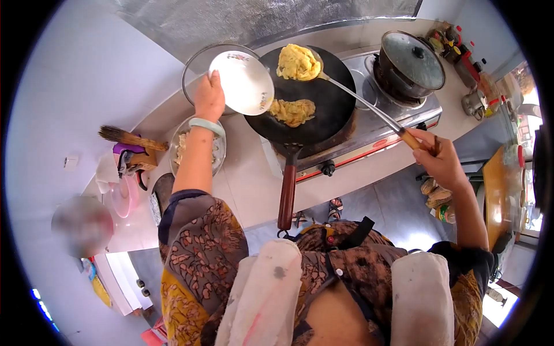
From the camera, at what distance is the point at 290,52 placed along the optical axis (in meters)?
0.34

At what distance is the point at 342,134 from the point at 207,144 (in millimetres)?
394

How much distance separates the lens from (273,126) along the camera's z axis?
46.1 cm

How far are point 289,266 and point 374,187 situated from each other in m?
1.20

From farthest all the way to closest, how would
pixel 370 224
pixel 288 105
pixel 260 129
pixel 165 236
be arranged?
pixel 288 105, pixel 260 129, pixel 370 224, pixel 165 236

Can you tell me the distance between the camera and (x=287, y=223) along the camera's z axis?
0.39 metres

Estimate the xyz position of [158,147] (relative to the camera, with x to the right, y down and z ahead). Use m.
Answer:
(-0.599, -0.108, 0.762)

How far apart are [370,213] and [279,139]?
1013 millimetres

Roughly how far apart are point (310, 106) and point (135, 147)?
0.80 m

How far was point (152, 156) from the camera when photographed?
0.85 metres

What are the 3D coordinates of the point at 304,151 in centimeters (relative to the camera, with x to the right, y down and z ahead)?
(8.4, -5.2, 51.6)

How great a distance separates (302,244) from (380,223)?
3.353 ft

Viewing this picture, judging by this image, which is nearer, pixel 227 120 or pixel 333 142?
pixel 333 142

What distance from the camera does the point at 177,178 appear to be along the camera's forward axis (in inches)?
11.12

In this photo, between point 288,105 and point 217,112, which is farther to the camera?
point 288,105

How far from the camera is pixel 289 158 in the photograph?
43.6cm

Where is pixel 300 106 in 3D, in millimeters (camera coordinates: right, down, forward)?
(72, -182, 492)

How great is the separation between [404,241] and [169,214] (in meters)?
1.57

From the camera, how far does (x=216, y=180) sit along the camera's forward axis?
0.69 meters

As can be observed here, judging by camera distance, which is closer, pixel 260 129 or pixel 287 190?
pixel 287 190

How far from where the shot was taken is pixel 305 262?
0.24 m

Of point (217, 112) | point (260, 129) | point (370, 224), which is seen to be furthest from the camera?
point (260, 129)

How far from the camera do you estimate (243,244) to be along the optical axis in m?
0.34
